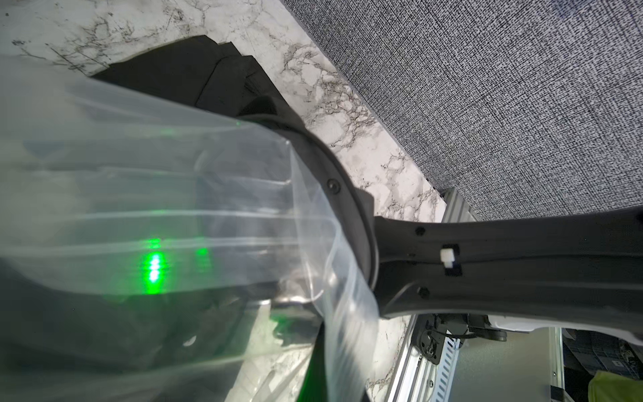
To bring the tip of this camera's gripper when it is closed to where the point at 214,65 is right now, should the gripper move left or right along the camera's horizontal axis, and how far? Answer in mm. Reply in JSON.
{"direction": "left", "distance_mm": 172}

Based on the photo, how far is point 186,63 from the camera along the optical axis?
1.040 ft

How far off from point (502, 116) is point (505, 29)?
146 millimetres

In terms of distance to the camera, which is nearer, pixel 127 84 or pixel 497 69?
pixel 127 84

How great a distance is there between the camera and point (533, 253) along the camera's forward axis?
3.87 inches

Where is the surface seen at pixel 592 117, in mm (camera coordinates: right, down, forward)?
(466, -146, 397)

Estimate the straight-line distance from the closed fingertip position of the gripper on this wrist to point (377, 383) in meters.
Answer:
0.34

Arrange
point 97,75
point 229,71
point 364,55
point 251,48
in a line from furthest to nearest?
point 364,55
point 251,48
point 229,71
point 97,75

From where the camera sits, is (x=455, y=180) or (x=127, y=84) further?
(x=455, y=180)

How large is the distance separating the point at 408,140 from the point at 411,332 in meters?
0.43

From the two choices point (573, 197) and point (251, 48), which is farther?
point (573, 197)

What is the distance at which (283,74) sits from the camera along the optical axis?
417 millimetres

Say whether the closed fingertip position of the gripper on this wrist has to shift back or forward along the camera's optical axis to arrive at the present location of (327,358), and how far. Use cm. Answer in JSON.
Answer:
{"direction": "back", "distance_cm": 2.3}

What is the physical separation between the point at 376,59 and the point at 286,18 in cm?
21.3

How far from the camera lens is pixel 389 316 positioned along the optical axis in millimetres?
114

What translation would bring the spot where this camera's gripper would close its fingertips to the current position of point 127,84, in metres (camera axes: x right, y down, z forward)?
(-0.247, -0.188, 0.179)

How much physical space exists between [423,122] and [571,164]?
0.985ft

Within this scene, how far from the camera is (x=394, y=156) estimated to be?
526 millimetres

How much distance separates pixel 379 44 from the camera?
500 mm

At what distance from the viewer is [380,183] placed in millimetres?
479

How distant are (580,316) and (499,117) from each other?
51.1cm

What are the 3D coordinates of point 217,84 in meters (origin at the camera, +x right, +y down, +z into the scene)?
(-0.163, -0.164, 0.326)

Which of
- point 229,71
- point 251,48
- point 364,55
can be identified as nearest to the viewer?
point 229,71

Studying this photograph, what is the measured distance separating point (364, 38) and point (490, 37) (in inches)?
9.58

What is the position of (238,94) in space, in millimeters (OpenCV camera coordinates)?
(-137, -156, 339)

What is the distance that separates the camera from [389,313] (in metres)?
0.11

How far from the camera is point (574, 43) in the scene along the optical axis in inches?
13.98
